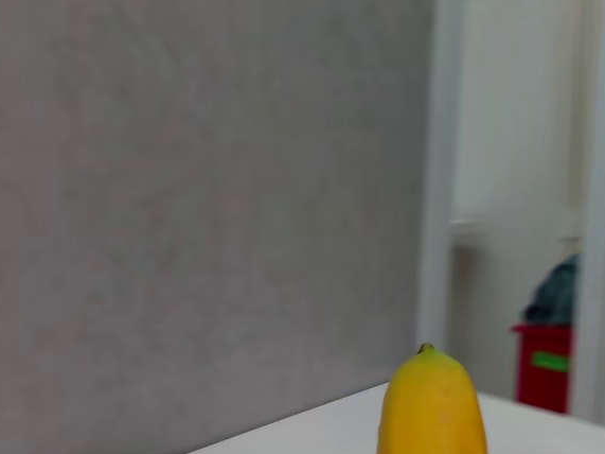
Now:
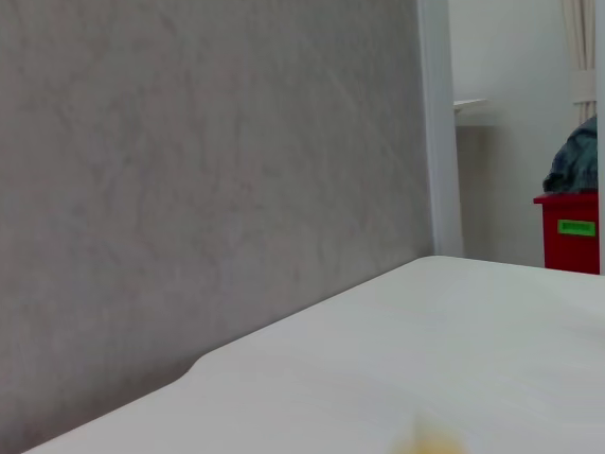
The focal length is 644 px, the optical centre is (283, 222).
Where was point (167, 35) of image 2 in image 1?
[200, 144]
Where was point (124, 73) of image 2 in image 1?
[155, 174]
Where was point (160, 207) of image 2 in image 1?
[167, 301]
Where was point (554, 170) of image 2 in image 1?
[535, 301]
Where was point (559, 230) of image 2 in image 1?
[534, 361]
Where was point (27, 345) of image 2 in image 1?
[18, 425]
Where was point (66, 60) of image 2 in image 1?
[105, 158]
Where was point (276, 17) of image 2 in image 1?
[298, 137]
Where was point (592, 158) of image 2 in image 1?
[570, 295]
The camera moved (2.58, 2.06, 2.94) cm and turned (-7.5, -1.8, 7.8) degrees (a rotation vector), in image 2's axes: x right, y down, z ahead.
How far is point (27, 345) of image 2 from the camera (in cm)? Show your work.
Same point in image 1: (18, 425)
Lens distortion: small
Without the rotation = (18, 425) rotated by (7.5, 1.8, -7.8) degrees = (73, 365)
Shift in x = 73 - 27 = 46 px
Pixels from centre = 73 - 283 = -210 px
Depth = (focal length · move right - pixels from centre · move ahead) / shift = (644 · 2.58 - (-210) · 2.94) / 46 = (1661.52 - (-617.4)) / 46 = 2278.92 / 46 = 49.5 cm
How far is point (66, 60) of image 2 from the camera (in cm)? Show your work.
Same point in image 1: (105, 158)
Lens distortion: small
Without the rotation = (105, 158) rotated by (7.5, 1.8, -7.8) degrees = (110, 96)
Shift in x = 110 - 66 = 44 px
Pixels from centre = 110 - 283 = -173 px
Depth = (focal length · move right - pixels from centre · move ahead) / shift = (644 · 2.58 - (-173) · 2.94) / 44 = (1661.52 - (-508.62)) / 44 = 2170.14 / 44 = 49.3 cm
